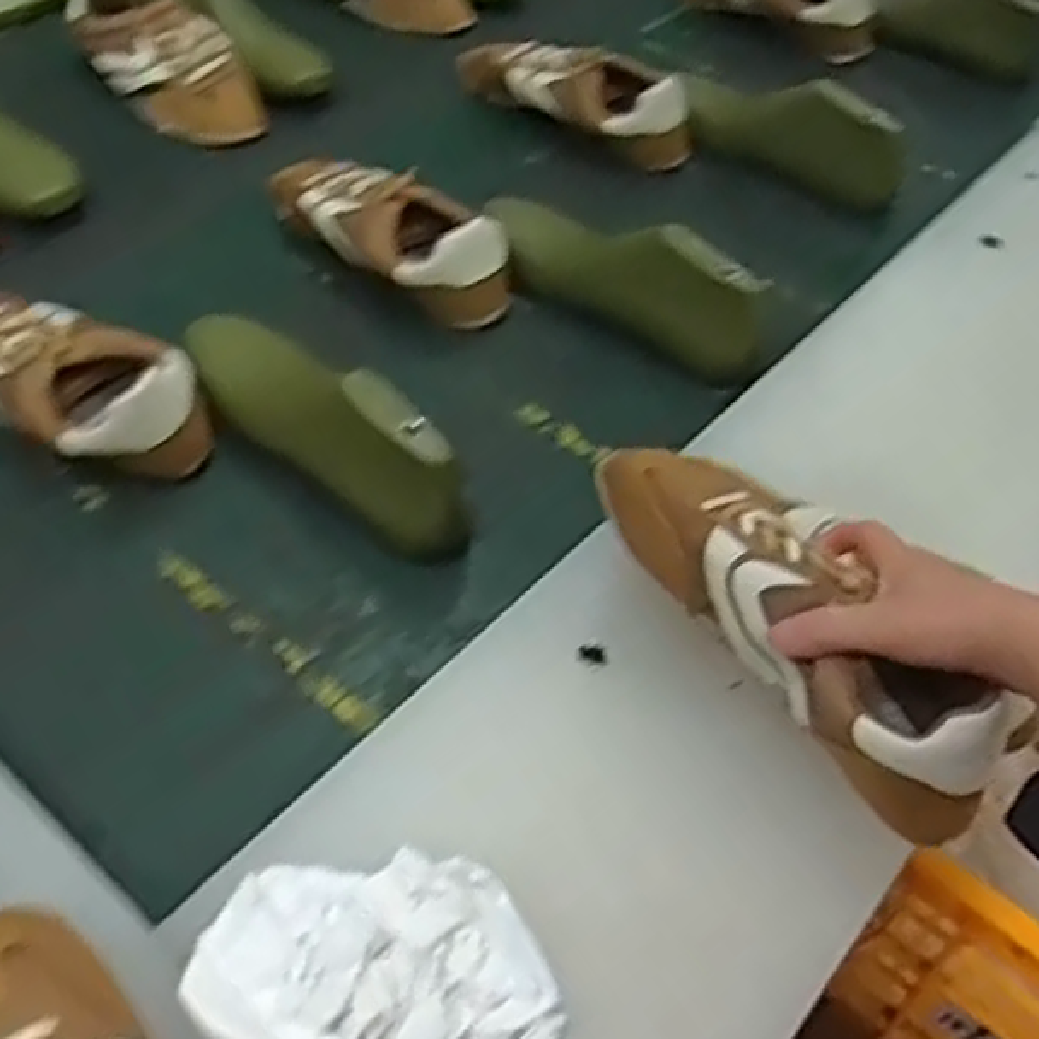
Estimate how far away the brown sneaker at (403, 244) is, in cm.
95.5
